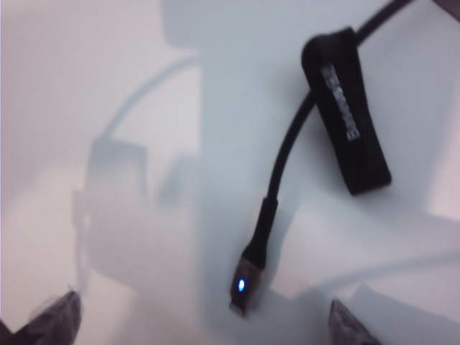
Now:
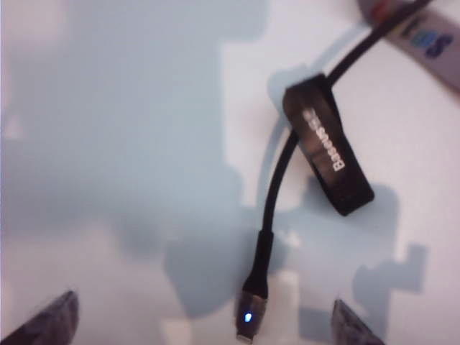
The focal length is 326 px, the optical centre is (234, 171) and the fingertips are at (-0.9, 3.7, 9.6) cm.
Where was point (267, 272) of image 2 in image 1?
[267, 243]
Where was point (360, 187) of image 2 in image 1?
[375, 164]
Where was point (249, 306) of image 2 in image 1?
[244, 273]
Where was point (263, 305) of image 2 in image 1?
[258, 276]
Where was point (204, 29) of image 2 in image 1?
out of view
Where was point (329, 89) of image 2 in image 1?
[354, 46]
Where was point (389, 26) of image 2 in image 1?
out of view
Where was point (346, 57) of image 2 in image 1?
[380, 11]
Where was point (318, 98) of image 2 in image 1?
[340, 53]
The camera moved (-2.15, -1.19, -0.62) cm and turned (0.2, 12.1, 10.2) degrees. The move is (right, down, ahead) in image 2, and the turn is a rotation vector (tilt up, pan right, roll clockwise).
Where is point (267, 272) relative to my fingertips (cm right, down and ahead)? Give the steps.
Match in image 1: (267, 243)
Lens distortion: small
Corrected for the turn = (267, 243) rotated by (-0.2, -12.1, -10.2) degrees = (211, 243)
Parallax in x = 211 − 267 = -56 px
Pixels from centre = 211 − 234 = -23 px
Depth = (focal length × move right − pixels from centre × move ahead) / parallax = (326 × (-2.15) − (-23) × (-0.62)) / (-56) = (-700.9 − 14.26) / (-56) = -715.16 / (-56) = 12.8 cm
Right of the camera = (x − centre x) × depth / focal length = (267 − 234) × 12.8 / 326 = 1.3 cm
Down from the camera = (y − centre y) × depth / focal length = (272 − 171) × 12.8 / 326 = 4.0 cm
From the fingertips = (right, down, depth) − fingertips = (1.3, 4.0, 12.8) − (-0.9, 3.7, 9.6) = (2.2, 0.3, 3.2) cm
Between the fingers? no
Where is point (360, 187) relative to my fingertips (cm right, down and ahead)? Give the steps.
Match in image 1: (375, 164)
Lens distortion: small
Corrected for the turn = (375, 164) rotated by (-0.2, -12.1, -10.2) degrees = (296, 148)
Parallax in x = 296 − 360 = -64 px
Pixels from centre = 296 − 234 = 62 px
Depth = (focal length × move right − pixels from centre × move ahead) / parallax = (326 × (-2.15) − 62 × (-0.62)) / (-64) = (-700.9 − (-38.44)) / (-64) = -662.46 / (-64) = 10.4 cm
Right of the camera = (x − centre x) × depth / focal length = (360 − 234) × 10.4 / 326 = 4.0 cm
Down from the camera = (y − centre y) × depth / focal length = (187 − 171) × 10.4 / 326 = 0.5 cm
From the fingertips = (right, down, depth) − fingertips = (4.0, 0.5, 10.4) − (-0.9, 3.7, 9.6) = (4.9, -3.2, 0.8) cm
Between the fingers? no
